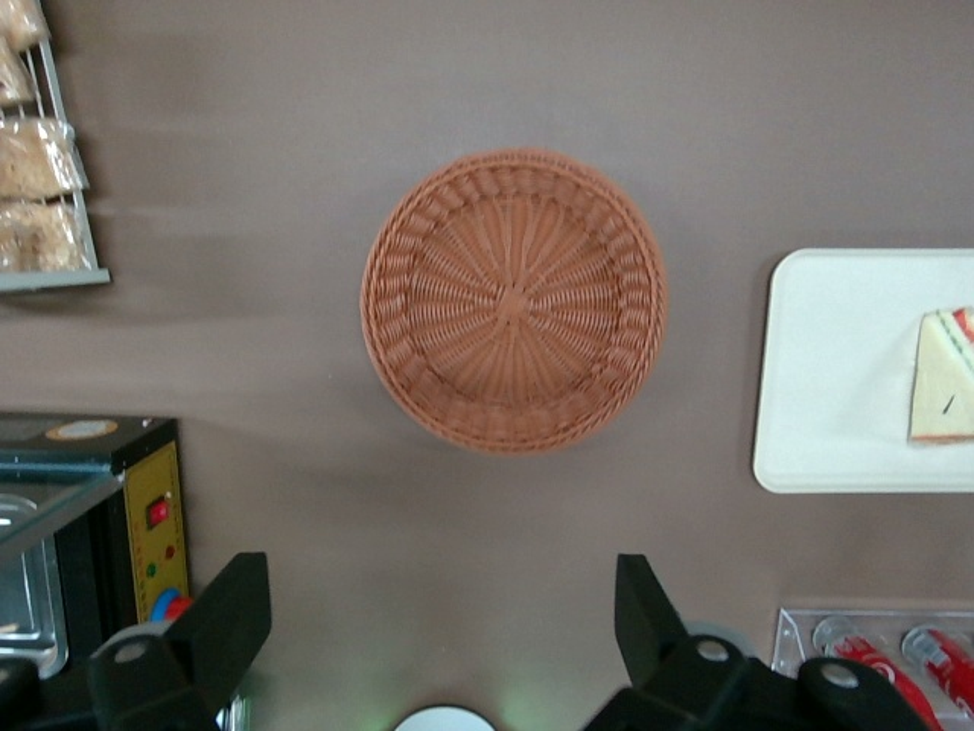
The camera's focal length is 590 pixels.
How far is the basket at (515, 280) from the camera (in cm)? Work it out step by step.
Actual span ≈ 29.1 cm
Opposite edges: (361, 301), (665, 301)
Apparent span = 665 − 361 = 304 px
Distance from the camera = focal length × actual span / apparent span = 590 × 29.1 / 304 = 56.5 cm
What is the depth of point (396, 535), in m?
0.68
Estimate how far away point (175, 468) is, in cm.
63.5
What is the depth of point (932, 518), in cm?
67.3
